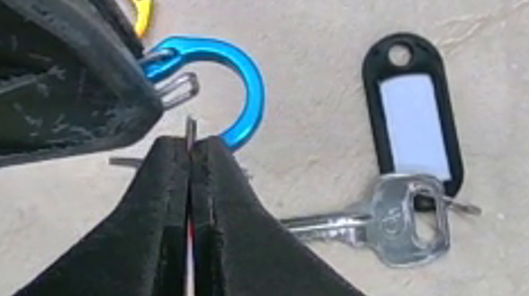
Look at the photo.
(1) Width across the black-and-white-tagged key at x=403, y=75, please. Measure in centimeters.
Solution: It's about 2.2 centimeters across.
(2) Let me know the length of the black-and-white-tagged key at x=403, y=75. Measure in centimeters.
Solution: It's 3.8 centimeters long.
